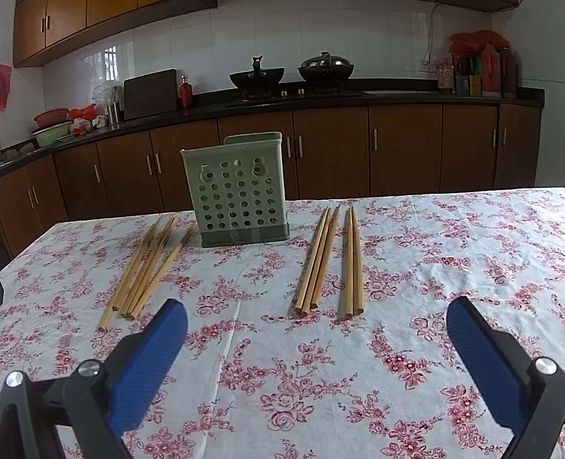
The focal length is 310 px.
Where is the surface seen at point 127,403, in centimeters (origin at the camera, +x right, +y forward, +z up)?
(-4.4, 6.9, -4.8)

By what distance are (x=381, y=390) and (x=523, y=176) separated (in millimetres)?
2006

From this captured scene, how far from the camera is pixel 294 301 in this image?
1.047 ft

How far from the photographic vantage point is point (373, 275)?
34.3 cm

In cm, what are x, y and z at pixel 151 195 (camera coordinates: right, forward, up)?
(-74.1, 165.1, 18.3)

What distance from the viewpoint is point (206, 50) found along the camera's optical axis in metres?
1.810

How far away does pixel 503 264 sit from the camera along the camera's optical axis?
316 millimetres

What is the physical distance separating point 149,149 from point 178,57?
0.799 meters

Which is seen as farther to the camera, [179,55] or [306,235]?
[179,55]

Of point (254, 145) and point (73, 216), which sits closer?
point (254, 145)

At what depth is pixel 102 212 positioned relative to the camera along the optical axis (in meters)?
1.707

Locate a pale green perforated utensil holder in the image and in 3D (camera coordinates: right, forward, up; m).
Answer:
(238,201), at (-0.060, 0.419, 0.038)

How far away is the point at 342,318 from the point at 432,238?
20.5cm

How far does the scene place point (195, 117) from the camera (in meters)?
1.469

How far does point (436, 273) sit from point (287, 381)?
8.32 inches

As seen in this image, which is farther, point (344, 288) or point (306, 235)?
point (306, 235)

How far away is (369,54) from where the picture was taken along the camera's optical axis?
70.54 inches

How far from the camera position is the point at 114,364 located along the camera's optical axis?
0.075 m
